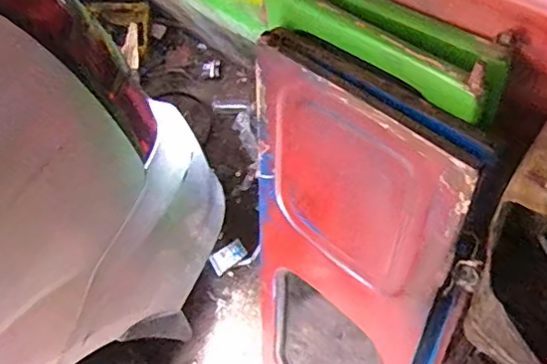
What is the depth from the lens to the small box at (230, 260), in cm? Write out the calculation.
Edges: (211, 268), (244, 247)
Real size across the view ≈ 11.8 cm
Size in pixels = √((244 − 211)² + (268 − 247)²) = 39 px
Focal length ≈ 560 px
Distance = focal length × real size / size in pixels = 560 × 11.8 / 39 = 169.4 cm
